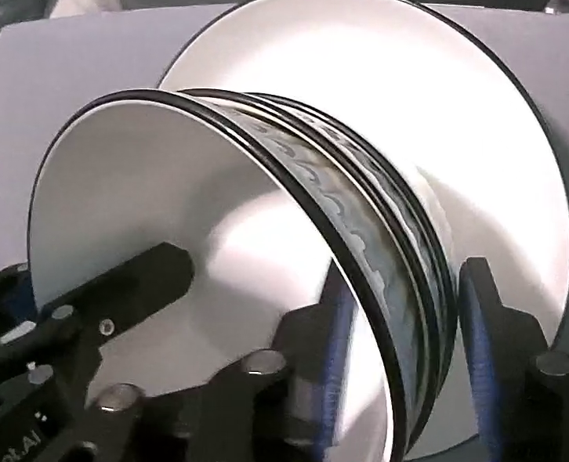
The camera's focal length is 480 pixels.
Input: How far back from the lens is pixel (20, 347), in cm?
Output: 10.7
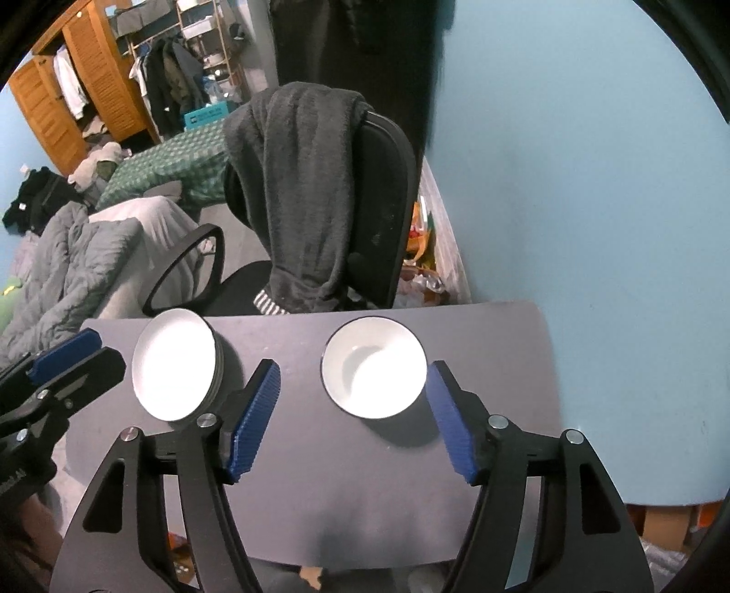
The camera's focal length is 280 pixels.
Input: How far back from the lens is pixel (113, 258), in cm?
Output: 75.2
